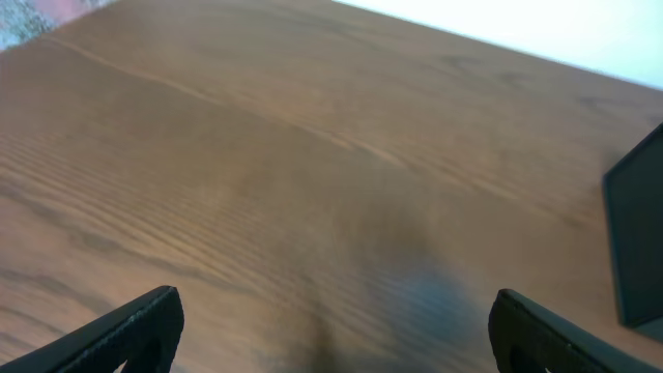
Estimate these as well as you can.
Input: How far into the scene is the spot at x=9, y=311, counting from the camera?
A. 47.0 centimetres B. 16.0 centimetres C. 23.0 centimetres D. 32.9 centimetres
Output: C. 23.0 centimetres
Input: How far into the scene is the spot at x=388, y=18, counting from the camera?
A. 15.9 centimetres B. 112.4 centimetres C. 30.5 centimetres D. 58.6 centimetres
Output: D. 58.6 centimetres
Input: How far into the scene is the spot at x=210, y=300, counting from the camera?
A. 15.8 centimetres B. 24.7 centimetres
Output: B. 24.7 centimetres
